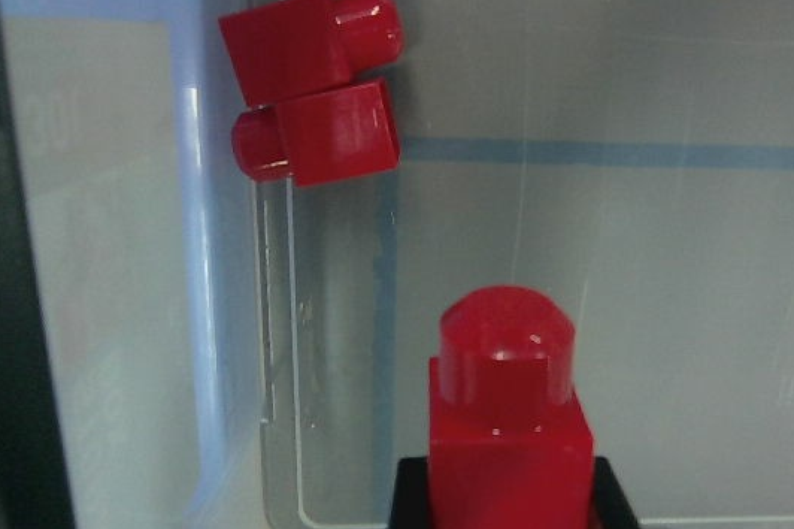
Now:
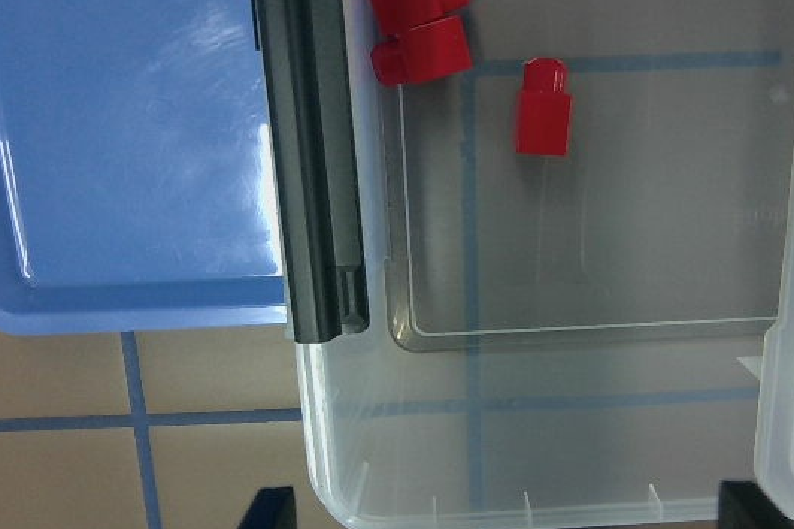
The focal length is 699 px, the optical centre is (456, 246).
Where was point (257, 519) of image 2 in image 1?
on the gripper
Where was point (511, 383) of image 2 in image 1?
out of view
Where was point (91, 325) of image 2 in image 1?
out of view
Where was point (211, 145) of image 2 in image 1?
hidden
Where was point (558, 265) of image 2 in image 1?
hidden
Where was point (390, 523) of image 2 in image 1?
out of view
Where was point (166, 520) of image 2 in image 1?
out of view
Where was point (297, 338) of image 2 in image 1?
out of view
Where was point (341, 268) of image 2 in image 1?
out of view
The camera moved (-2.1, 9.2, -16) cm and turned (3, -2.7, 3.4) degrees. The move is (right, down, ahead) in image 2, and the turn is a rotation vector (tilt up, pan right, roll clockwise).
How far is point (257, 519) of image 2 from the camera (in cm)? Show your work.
In image 1: it moves with the camera, so can't triangulate
Depth ≈ 12.8 cm
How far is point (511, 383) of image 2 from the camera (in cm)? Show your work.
In image 1: out of view, so can't triangulate
Depth ≈ 50.8 cm
